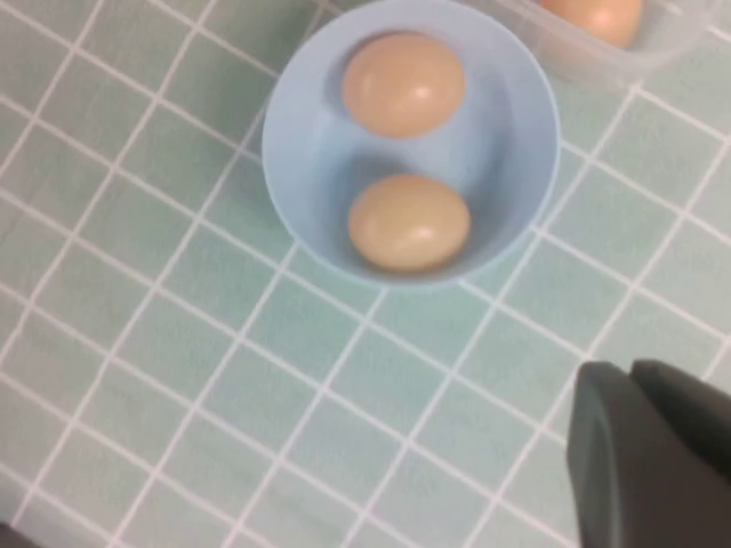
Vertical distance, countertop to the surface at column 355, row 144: 0mm
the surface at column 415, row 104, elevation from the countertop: 39mm
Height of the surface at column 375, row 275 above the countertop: 36mm
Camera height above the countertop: 329mm
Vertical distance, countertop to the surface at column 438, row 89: 38mm
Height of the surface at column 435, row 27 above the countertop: 35mm
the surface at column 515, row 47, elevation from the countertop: 44mm
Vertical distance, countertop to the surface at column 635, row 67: 54mm
